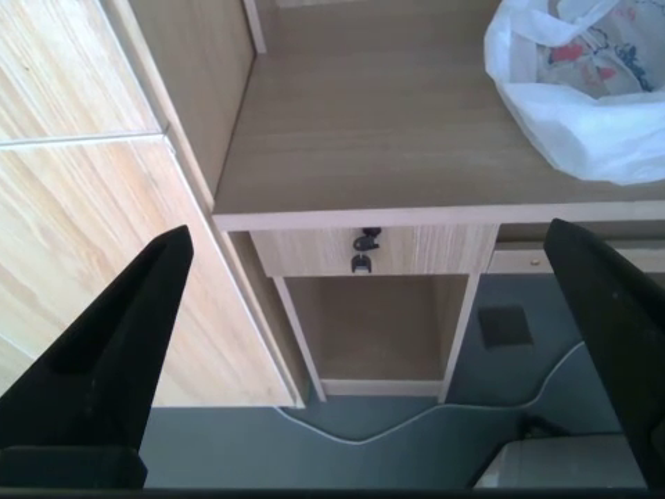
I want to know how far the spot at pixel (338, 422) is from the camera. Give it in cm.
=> 88.9
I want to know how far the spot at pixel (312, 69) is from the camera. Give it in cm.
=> 55.5
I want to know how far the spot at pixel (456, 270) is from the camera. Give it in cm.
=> 52.6
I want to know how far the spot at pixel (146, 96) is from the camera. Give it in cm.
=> 31.5
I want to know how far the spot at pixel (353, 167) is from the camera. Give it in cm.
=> 45.7
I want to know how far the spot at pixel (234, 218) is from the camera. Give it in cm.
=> 42.8
